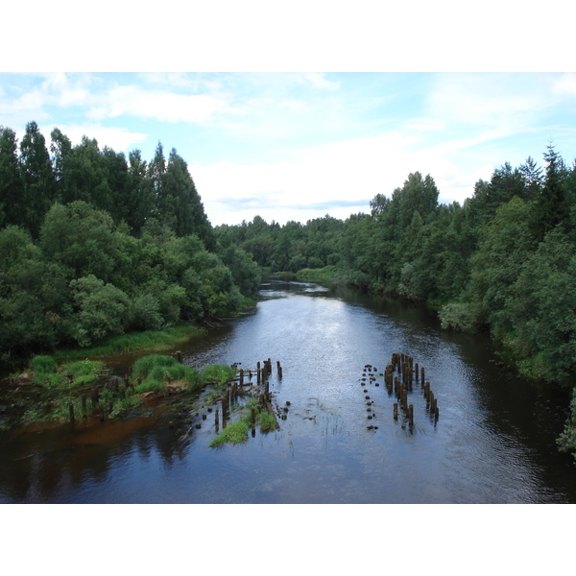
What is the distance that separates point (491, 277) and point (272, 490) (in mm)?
30890

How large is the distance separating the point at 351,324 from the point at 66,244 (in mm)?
32878

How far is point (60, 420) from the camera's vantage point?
26156 mm

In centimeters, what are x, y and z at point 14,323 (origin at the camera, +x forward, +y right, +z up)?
(3422, -2098, -269)

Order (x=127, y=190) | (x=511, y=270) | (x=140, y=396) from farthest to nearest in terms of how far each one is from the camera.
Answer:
(x=127, y=190)
(x=511, y=270)
(x=140, y=396)

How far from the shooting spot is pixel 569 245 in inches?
1324

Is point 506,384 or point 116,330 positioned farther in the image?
point 116,330

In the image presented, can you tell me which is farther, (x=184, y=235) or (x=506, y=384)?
(x=184, y=235)

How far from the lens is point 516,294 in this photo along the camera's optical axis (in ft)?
119

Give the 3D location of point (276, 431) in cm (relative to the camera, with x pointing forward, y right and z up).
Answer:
(2497, -62, -805)

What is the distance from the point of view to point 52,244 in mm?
42094

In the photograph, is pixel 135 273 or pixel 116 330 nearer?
pixel 116 330

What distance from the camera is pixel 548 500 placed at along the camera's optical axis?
1836cm

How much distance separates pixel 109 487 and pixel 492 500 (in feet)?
53.5

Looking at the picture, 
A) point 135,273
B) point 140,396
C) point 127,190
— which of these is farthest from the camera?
point 127,190

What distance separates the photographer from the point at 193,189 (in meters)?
79.8

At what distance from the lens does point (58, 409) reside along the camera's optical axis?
1083 inches

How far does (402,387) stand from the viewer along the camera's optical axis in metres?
28.5

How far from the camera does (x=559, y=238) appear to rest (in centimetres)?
3634

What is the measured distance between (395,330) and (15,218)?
4328 centimetres

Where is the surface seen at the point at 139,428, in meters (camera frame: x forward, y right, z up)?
(25.50, -8.49, -8.05)

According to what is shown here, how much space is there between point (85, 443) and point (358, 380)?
743 inches

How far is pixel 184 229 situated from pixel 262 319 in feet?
74.8
